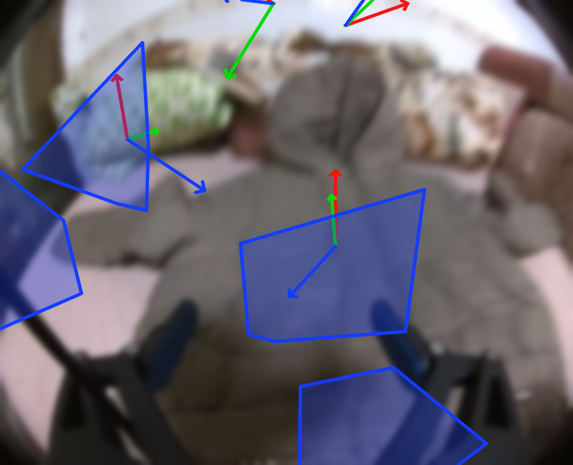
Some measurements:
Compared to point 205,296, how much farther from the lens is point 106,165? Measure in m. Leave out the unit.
0.23

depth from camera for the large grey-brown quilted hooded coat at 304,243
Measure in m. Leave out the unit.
0.28

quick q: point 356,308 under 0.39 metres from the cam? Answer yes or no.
yes

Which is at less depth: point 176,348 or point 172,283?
point 176,348

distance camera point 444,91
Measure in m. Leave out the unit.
0.42

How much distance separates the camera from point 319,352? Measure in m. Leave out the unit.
0.17

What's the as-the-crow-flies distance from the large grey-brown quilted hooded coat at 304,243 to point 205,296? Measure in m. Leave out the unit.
0.14

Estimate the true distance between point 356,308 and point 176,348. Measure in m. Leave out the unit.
0.18

